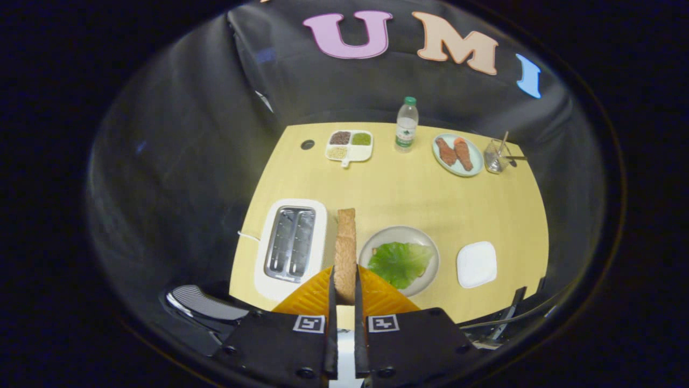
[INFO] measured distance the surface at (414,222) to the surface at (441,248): 4 in
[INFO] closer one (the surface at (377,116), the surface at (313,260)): the surface at (313,260)
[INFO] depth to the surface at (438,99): 23 in
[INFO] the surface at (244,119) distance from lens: 24 in
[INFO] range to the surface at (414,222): 18 in
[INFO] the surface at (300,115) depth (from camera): 30 in
